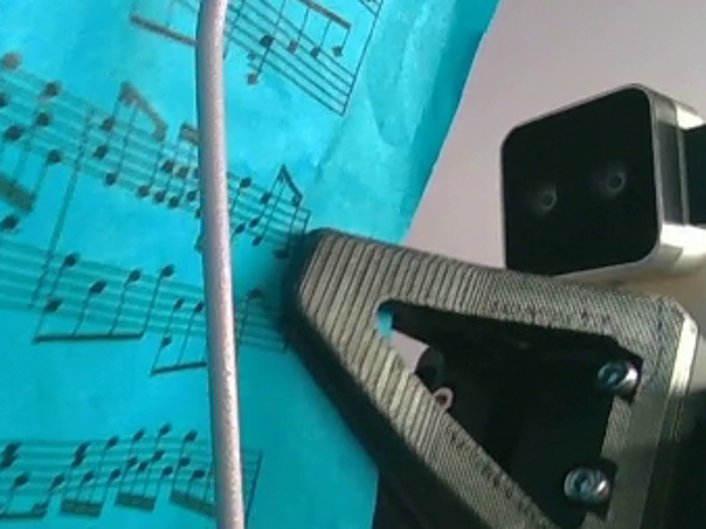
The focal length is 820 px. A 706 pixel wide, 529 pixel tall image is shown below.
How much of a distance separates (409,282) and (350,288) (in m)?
0.01

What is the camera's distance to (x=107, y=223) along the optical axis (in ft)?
0.30

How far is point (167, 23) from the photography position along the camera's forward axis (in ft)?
0.31

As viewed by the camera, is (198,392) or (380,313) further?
(380,313)

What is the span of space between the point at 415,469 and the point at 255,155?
5.5cm

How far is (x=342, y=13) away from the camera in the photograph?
12.4 centimetres

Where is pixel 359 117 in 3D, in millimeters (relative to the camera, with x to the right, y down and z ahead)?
(1, -23, 133)

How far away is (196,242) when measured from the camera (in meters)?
0.10

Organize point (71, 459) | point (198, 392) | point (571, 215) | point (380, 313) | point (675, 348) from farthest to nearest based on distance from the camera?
point (571, 215) → point (675, 348) → point (380, 313) → point (198, 392) → point (71, 459)

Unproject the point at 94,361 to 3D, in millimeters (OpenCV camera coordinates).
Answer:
(-30, 11, 92)

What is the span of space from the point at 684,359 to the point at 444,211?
16.24 inches

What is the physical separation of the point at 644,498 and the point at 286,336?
0.07 m

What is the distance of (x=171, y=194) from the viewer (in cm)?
9.9

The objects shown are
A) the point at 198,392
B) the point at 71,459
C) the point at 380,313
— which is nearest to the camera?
the point at 71,459

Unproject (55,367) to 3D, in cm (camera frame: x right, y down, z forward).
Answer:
(-3.3, 1.1, 8.7)

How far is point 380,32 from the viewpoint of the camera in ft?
0.44

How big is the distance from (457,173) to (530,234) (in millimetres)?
363

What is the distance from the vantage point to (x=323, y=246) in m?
0.13

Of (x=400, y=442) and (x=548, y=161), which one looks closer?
(x=400, y=442)

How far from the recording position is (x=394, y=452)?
0.13m

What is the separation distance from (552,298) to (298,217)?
0.05 metres

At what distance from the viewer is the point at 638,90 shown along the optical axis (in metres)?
0.20

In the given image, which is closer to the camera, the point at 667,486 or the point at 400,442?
the point at 400,442
